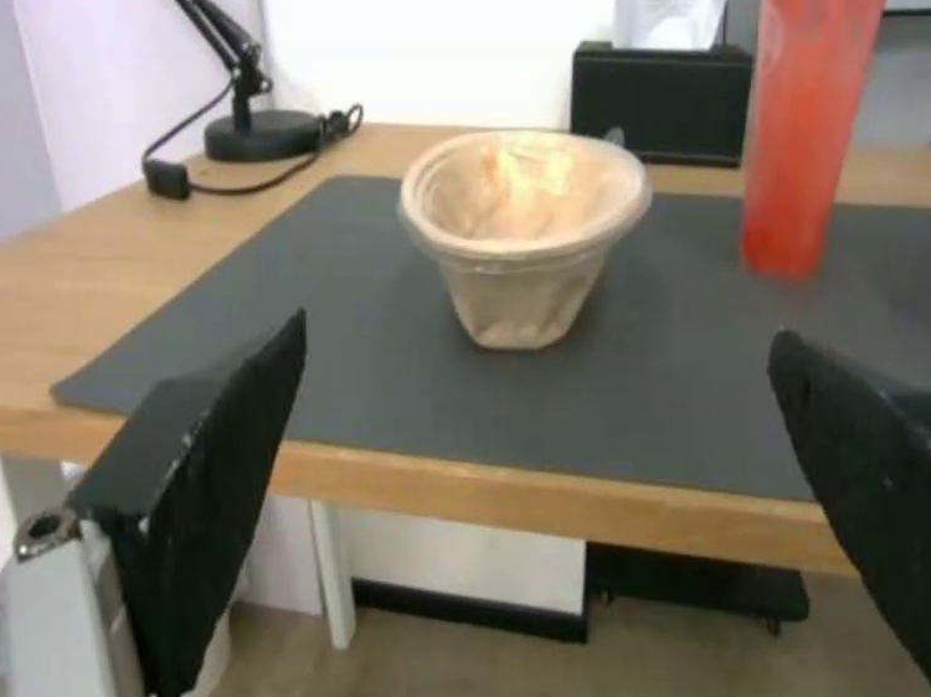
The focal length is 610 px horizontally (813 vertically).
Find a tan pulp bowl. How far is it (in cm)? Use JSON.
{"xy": [520, 213], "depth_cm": 44.7}
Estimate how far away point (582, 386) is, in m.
0.337
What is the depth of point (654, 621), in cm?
127.7
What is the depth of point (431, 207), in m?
0.386
